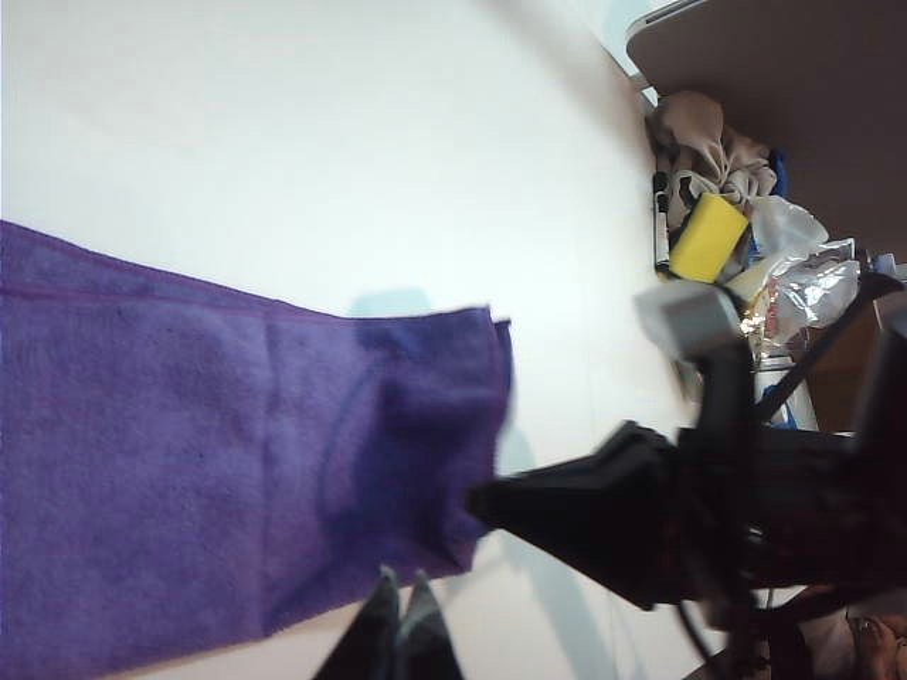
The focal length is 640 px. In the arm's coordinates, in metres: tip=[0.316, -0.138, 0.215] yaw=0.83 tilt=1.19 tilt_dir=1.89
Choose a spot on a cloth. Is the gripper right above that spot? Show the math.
Cloth: at (221, 454)
Going straight down, the gripper lands at: (3, 610)
Gap right in the picture ≈ 0.067 m
Gap up in the picture ≈ 0.064 m
Picture right, in the arm's axes = (cos(yaw), sin(yaw)) = (cos(0.83), sin(0.83)) = (0.675, 0.738)
Picture up, in the arm's axes = (-sin(yaw), cos(yaw)) = (-0.738, 0.675)
Move = gap right · picture right + gap up · picture up = 0.067 · (0.675, 0.738) + 0.064 · (-0.738, 0.675) = (-0.002, 0.093) m
Target = tip + move = (0.316, -0.138) + (-0.002, 0.093) = (0.314, -0.045) m
Length of the move = √((-0.002)² + 0.093²) = 0.093 m
Lined up (within 0.02 m)? 0.093 ≥ 0.02, so no
